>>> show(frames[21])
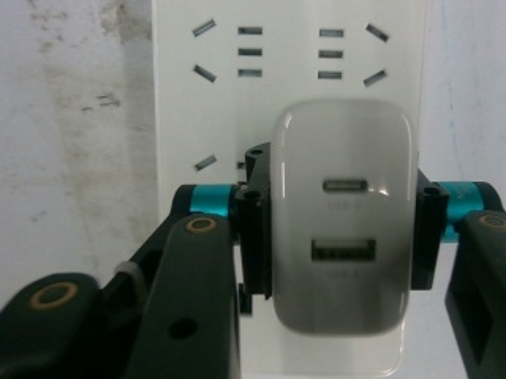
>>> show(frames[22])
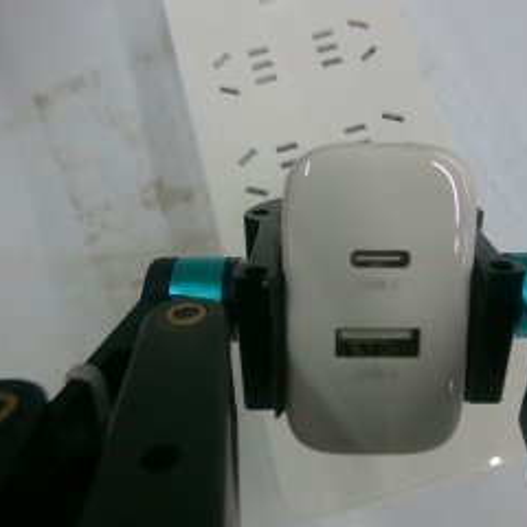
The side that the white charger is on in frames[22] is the right.
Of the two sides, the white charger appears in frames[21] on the right.
